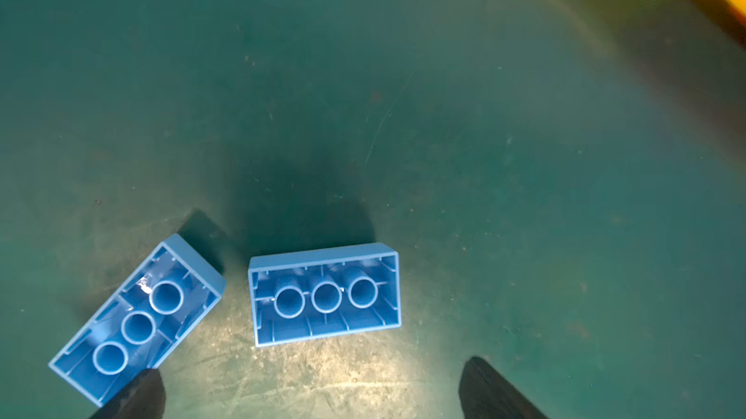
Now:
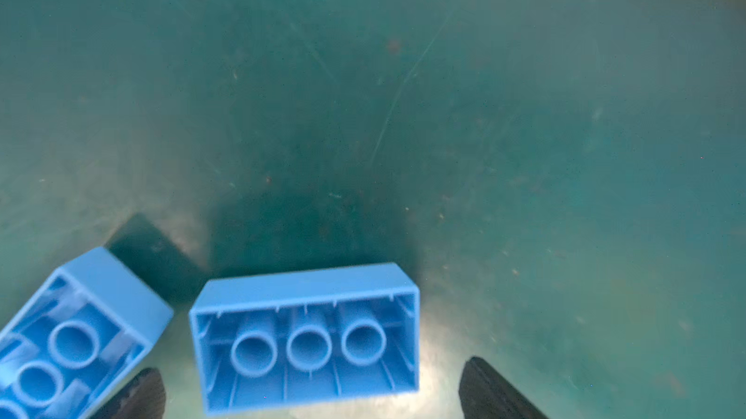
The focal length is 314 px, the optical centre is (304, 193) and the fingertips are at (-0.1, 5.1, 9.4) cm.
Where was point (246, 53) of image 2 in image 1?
[278, 101]
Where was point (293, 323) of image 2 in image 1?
[314, 282]
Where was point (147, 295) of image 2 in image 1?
[210, 267]
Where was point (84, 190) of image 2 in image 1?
[161, 195]
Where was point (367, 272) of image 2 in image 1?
[362, 247]
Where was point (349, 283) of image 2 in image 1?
[352, 252]
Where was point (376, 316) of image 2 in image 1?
[370, 276]
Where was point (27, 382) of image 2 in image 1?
[130, 327]
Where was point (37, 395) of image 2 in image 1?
[136, 337]
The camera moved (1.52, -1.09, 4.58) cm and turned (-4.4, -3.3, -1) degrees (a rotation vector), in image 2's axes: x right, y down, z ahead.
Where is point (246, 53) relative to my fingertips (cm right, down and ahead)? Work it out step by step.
In image 1: (278, 101)
Lens distortion: small
With the camera's turn undone = (278, 101) rotated by (4.4, 3.3, 1) degrees = (298, 74)
Disparity in x = 298 - 246 = 52 px
Pixels from centre = 298 - 304 = -6 px
Depth = (focal length * move right - pixels from centre * move ahead) / disparity = (314 * 1.52 - (-6) * 4.58) / 52 = (477.28 - (-27.48)) / 52 = 504.76 / 52 = 9.7 cm
Right of the camera ~ -1.8 cm
Down from the camera ~ -4.1 cm
From the fingertips = (right, down, depth) - fingertips = (-1.8, -4.1, 9.7) - (-0.1, 5.1, 9.4) = (-1.7, -9.2, 0.3) cm
Is that point where the fingertips would close? no
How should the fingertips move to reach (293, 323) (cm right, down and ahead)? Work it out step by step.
In image 1: (314, 282)
Lens distortion: small
With the camera's turn undone = (314, 282) rotated by (4.4, 3.3, 1) degrees = (330, 257)
Disparity in y = 257 - 323 = -66 px
Pixels from centre = 257 - 193 = 64 px
Depth = (focal length * move down - pixels from centre * move ahead) / disparity = (314 * (-1.09) - 64 * 4.58) / (-66) = (-342.26 - 293.12) / (-66) = -635.38 / (-66) = 9.6 cm
Right of the camera ~ -0.3 cm
Down from the camera ~ 3.7 cm
From the fingertips = (right, down, depth) - fingertips = (-0.3, 3.7, 9.6) - (-0.1, 5.1, 9.4) = (-0.2, -1.4, 0.2) cm
Is that point where the fingertips would close? maybe
